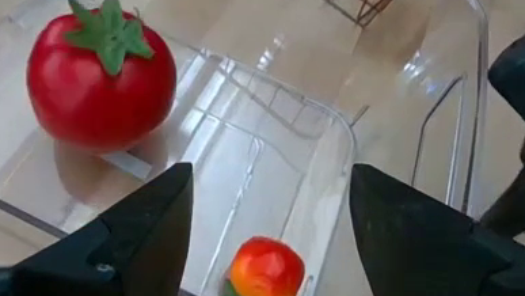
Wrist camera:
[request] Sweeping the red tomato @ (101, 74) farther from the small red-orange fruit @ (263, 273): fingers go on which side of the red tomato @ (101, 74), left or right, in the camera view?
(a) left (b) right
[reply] b
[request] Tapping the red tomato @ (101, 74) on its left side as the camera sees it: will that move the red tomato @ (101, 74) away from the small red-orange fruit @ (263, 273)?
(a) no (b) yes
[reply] a
